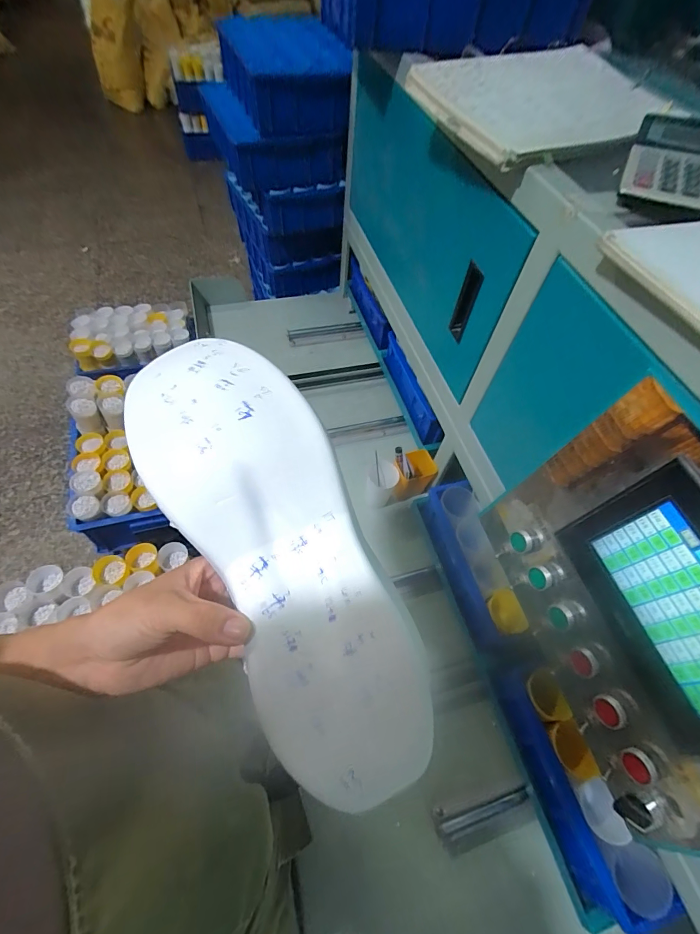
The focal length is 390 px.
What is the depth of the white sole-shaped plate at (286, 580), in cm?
24.5
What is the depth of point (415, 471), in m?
0.808
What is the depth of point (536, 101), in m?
0.468
